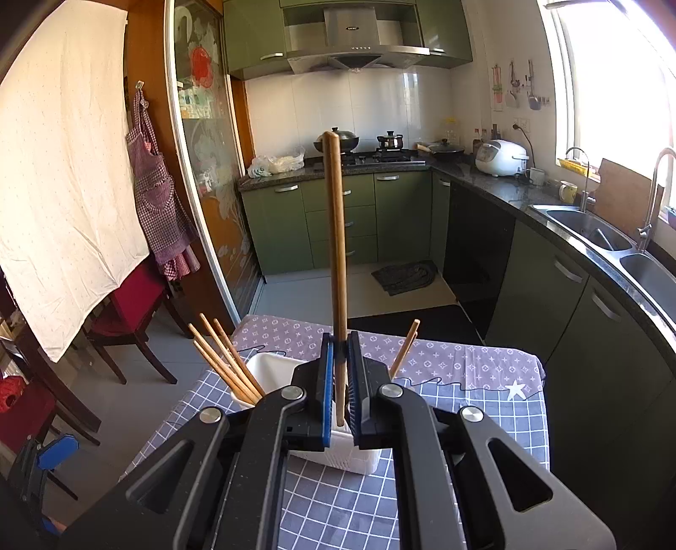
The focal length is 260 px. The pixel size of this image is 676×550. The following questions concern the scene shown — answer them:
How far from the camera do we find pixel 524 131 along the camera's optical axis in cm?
109.8

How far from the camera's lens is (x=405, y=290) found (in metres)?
1.764

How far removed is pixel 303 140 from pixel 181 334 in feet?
5.749

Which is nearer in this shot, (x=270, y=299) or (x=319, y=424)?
(x=319, y=424)

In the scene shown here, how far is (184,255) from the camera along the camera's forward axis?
120.5 centimetres

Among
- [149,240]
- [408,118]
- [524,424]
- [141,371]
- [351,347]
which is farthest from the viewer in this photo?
[408,118]

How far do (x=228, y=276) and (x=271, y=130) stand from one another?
128.0 cm

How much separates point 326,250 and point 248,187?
0.708 m

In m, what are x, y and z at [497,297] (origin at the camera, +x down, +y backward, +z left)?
(0.083, -1.020, -0.738)

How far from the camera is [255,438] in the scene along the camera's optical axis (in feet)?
0.195

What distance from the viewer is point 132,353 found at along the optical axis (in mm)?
1430

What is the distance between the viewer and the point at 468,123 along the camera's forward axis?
1.592 meters

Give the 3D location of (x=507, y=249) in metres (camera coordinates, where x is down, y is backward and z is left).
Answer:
(-0.120, -0.893, -0.700)

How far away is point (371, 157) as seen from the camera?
1.748 metres

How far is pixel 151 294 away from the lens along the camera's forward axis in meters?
1.190

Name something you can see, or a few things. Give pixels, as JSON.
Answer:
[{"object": "upright chopstick", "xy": [336, 254]}]

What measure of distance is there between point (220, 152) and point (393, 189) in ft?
3.725

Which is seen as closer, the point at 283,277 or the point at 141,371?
the point at 141,371
